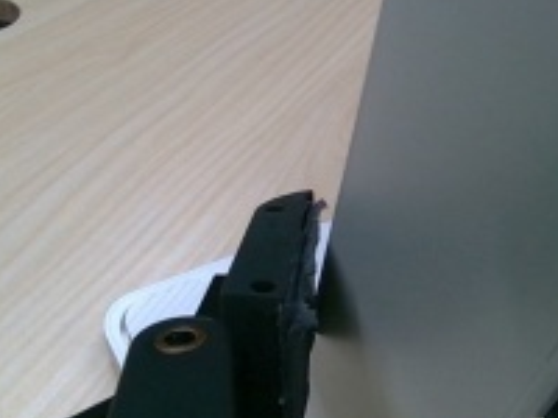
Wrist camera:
The camera's distance to the upright stem @ (548, 132) comes out to 5.8 cm.
The estimated distance from pixel (252, 202) to the upright stem @ (548, 132) is 25.8 cm.
Pixel (216, 383) and pixel (472, 76) are 4.4 cm apart.
In this image, the depth of pixel (472, 76) is roughly 6.7 cm.
Pixel (453, 355) is at a depth of 7.8 cm.
The distance between the lens and pixel (417, 204) is 8.0 cm.
Along the camera's viewing axis, pixel (23, 23) is 42.1 cm out.
